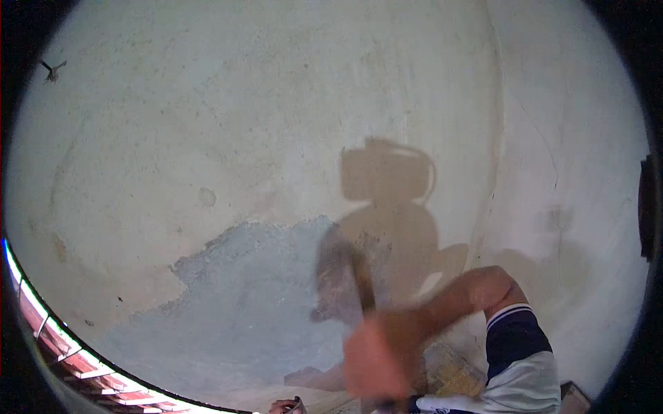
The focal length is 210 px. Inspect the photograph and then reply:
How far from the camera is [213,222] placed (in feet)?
0.536

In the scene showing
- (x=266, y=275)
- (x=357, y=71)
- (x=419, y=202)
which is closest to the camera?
(x=357, y=71)

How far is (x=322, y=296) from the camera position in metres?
0.282

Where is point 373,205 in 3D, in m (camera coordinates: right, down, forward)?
(0.050, -0.004, 0.253)

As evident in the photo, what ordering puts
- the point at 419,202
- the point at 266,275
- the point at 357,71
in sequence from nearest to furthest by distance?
1. the point at 357,71
2. the point at 266,275
3. the point at 419,202

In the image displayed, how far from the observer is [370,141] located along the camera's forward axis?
21.1cm

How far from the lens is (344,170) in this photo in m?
0.211

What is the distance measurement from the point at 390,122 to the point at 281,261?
0.633 feet

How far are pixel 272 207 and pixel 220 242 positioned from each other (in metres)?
0.060

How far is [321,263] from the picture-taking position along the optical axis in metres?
0.251

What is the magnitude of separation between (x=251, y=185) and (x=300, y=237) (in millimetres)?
78

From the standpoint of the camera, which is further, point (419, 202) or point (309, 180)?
point (419, 202)

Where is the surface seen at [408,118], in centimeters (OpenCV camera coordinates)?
(9.0, -10.6, 22.3)

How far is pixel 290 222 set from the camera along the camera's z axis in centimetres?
20.5

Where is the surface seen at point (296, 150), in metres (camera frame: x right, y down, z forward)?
(-0.031, -0.050, 0.176)

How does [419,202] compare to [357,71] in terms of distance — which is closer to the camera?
[357,71]

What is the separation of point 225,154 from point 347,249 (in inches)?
7.20

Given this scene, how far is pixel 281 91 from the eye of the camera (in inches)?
5.83

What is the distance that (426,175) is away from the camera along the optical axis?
0.283 m

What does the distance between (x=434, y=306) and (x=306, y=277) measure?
7.06 inches

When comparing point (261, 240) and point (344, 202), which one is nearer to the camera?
point (261, 240)

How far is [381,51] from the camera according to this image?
0.548ft

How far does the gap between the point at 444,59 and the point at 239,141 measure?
0.915 feet
